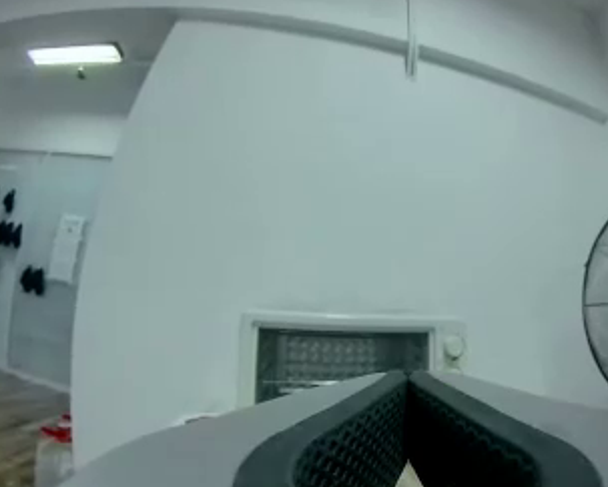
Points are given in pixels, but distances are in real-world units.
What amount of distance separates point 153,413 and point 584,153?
6.613ft

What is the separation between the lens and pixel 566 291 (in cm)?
88.0

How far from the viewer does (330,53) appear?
1.097 m

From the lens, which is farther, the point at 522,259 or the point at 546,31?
the point at 546,31

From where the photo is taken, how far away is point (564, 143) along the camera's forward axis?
1.029 m

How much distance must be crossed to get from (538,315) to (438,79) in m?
1.052

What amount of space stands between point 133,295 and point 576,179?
177.7cm

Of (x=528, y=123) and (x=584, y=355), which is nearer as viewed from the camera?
(x=584, y=355)

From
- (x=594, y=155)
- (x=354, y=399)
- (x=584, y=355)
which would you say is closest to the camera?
(x=354, y=399)

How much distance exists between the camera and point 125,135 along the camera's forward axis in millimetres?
1005

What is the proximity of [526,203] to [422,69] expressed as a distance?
0.723 m

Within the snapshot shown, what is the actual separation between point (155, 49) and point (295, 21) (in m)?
0.845

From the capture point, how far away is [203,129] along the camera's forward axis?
1.008 meters

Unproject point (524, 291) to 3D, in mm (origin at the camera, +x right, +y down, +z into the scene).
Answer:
(770, 188, 885)

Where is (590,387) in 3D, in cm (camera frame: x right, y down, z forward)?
(107.5, 61.7, 78.9)

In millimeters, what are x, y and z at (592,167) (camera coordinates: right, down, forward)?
(1374, -370, 1006)

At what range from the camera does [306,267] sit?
0.909m

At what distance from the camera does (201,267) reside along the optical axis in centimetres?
90.8

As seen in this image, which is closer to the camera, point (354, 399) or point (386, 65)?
point (354, 399)

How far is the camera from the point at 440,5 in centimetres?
113.3

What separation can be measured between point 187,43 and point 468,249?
133.8 cm

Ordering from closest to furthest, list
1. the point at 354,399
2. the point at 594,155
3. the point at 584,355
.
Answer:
the point at 354,399, the point at 584,355, the point at 594,155

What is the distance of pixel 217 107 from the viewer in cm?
102.9
